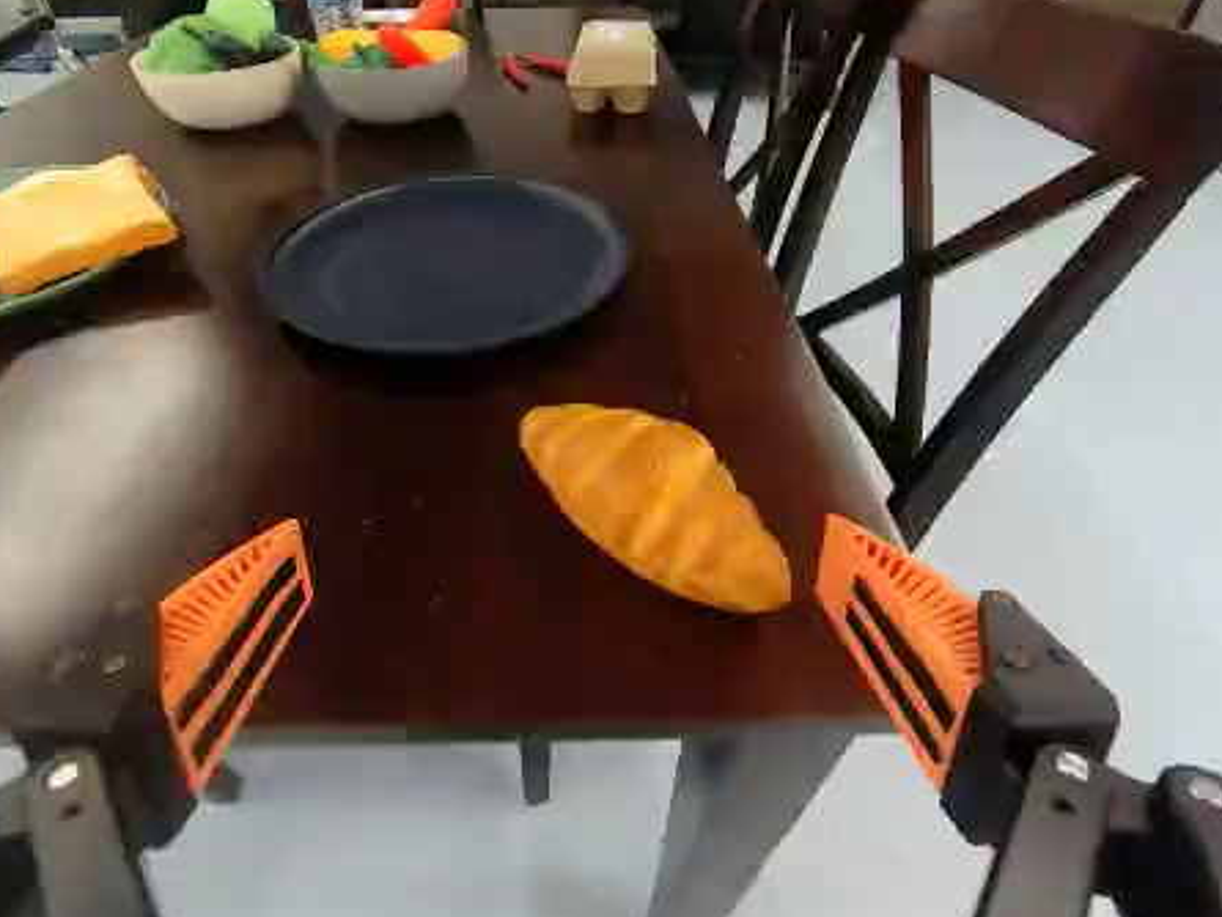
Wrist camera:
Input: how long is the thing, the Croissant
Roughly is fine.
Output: 5 inches
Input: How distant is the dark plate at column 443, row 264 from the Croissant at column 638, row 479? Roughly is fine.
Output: 11 inches
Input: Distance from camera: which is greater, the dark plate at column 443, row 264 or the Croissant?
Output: the dark plate
